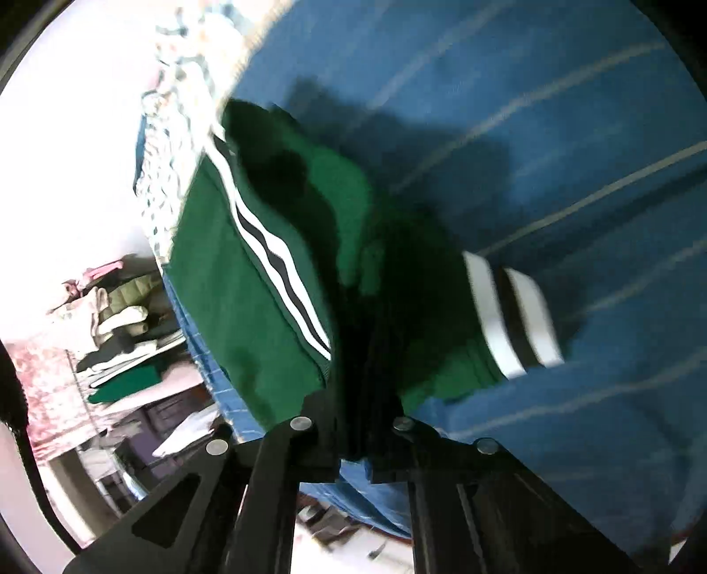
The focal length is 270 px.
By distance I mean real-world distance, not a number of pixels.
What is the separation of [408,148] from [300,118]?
0.109m

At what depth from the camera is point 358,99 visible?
0.151m

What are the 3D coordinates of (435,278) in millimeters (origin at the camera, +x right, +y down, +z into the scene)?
(43, -11, 144)

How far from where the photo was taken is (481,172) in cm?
12.2

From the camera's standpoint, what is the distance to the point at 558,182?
0.315 feet

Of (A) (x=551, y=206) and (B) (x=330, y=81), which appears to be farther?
(B) (x=330, y=81)

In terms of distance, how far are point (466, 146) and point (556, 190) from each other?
53 mm

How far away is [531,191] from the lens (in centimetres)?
10.8

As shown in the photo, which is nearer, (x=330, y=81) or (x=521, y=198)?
(x=521, y=198)

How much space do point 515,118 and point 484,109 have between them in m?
0.017

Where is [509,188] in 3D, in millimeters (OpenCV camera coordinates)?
(79, -56, 115)

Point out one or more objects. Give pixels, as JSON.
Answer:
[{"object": "garment", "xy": [230, 282]}, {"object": "striped cuff", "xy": [512, 318]}]

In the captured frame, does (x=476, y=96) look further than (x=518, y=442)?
No

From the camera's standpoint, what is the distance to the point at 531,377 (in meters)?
0.135

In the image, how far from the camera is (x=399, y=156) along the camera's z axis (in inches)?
5.92

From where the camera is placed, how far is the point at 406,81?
12.5 centimetres

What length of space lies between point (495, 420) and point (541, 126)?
0.605 ft

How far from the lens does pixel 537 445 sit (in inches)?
5.51
